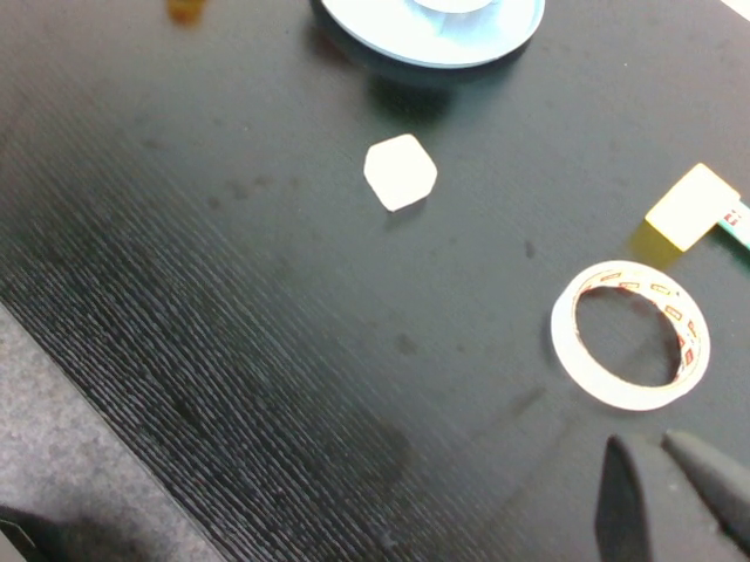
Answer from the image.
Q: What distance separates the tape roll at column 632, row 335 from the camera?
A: Looking through the camera, the tape roll at column 632, row 335 is about 450 millimetres away.
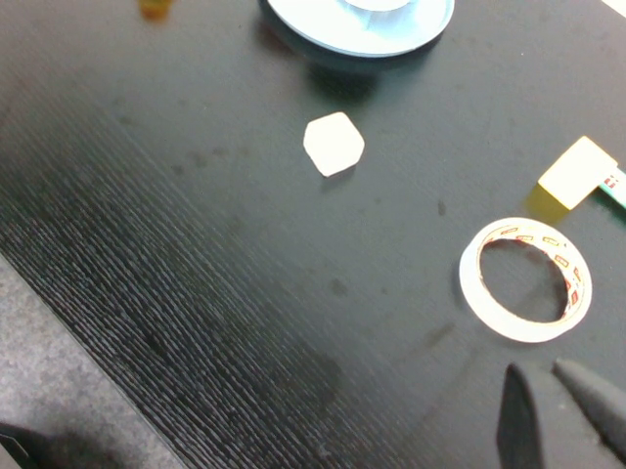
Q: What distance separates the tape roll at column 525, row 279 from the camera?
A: Looking through the camera, the tape roll at column 525, row 279 is about 449 millimetres away.
